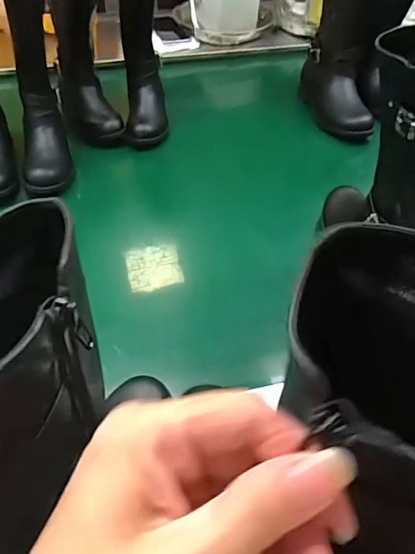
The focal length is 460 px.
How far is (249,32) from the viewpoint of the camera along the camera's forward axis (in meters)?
1.081

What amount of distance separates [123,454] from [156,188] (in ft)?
2.560

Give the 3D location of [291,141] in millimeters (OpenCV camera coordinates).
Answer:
(164, -267, 909)

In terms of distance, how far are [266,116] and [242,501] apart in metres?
0.891

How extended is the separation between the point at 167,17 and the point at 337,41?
498mm

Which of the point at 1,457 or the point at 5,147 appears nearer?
the point at 1,457

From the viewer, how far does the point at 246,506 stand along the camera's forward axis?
135 mm

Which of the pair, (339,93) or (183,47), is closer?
(339,93)

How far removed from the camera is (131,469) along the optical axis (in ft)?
0.463

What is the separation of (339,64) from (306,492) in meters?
0.871

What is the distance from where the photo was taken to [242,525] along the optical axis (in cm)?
13.2

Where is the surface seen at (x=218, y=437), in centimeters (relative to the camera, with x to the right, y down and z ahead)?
(0.4, 5.1, 14.9)

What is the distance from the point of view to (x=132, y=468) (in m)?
0.141

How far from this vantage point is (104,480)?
0.459ft

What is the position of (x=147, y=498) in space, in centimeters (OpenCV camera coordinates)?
(-1.8, 6.7, 14.0)

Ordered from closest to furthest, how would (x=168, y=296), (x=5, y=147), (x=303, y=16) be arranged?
1. (x=5, y=147)
2. (x=168, y=296)
3. (x=303, y=16)

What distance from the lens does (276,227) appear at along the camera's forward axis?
0.884m

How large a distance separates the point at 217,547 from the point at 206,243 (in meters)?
0.785

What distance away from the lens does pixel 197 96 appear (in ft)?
3.984

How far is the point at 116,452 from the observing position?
14.4 centimetres

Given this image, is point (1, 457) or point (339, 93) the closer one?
point (1, 457)

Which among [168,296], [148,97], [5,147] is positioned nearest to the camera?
[5,147]

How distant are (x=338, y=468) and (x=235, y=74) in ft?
4.118
